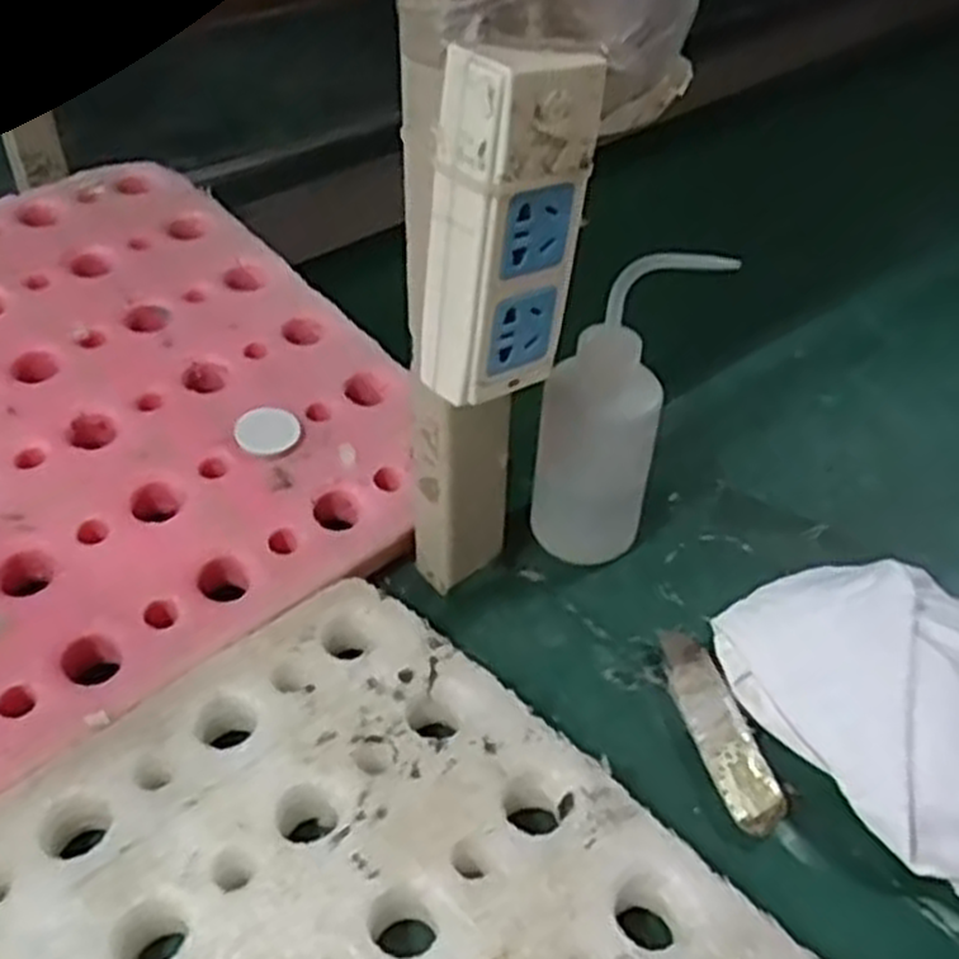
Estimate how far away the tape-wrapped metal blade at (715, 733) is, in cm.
46.4
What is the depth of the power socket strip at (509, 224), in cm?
36.9
